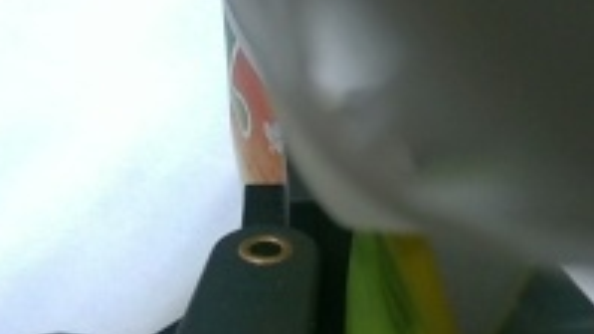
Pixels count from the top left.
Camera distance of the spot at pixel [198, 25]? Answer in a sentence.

The spot at pixel [198, 25] lies at roughly 35.7 centimetres from the camera.

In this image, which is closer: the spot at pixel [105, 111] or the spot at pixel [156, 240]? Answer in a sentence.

Between the spot at pixel [105, 111] and the spot at pixel [156, 240], the one more in the foreground is the spot at pixel [156, 240].

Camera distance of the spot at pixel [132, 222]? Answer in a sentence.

The camera sees the spot at pixel [132, 222] at a depth of 24.8 centimetres.

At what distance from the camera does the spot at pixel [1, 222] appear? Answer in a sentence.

The spot at pixel [1, 222] appears at a camera distance of 24.3 centimetres.

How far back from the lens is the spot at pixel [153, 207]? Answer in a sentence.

The distance between the camera and the spot at pixel [153, 207] comes out to 25.4 centimetres.

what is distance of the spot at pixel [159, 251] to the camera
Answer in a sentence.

The distance between the camera and the spot at pixel [159, 251] comes out to 23.8 centimetres.

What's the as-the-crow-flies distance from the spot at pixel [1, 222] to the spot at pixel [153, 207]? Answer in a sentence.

The estimated distance from the spot at pixel [153, 207] to the spot at pixel [1, 222] is 5.6 centimetres.

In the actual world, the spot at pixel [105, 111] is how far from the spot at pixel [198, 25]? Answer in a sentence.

The direct distance between the spot at pixel [105, 111] and the spot at pixel [198, 25] works out to 8.7 centimetres.

